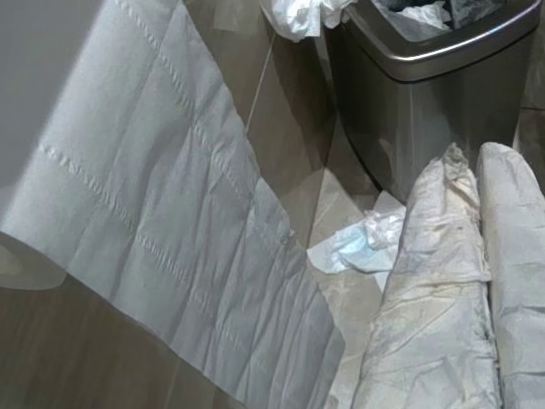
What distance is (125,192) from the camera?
0.217 metres

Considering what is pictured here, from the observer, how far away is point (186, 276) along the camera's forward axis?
26.6 cm

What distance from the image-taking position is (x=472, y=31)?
565mm

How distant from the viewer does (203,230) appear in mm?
276

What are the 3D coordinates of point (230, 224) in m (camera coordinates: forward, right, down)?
(0.302, -0.017, 0.009)

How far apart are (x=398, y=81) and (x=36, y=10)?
44.0 centimetres

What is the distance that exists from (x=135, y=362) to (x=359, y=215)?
46.5cm

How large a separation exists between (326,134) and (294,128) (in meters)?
0.152

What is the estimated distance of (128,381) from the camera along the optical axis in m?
0.440

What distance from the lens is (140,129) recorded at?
0.220m

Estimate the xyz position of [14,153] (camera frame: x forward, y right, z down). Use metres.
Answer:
(0.180, -0.063, -0.013)

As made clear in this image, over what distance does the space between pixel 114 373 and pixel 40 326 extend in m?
0.086

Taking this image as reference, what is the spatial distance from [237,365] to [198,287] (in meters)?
0.079

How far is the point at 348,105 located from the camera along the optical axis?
28.94 inches

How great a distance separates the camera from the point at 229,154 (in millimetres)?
282

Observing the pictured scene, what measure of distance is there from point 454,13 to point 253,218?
49.6cm

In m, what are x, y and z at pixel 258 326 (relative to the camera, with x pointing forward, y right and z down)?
(0.362, -0.006, 0.067)

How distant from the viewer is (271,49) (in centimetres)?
63.8
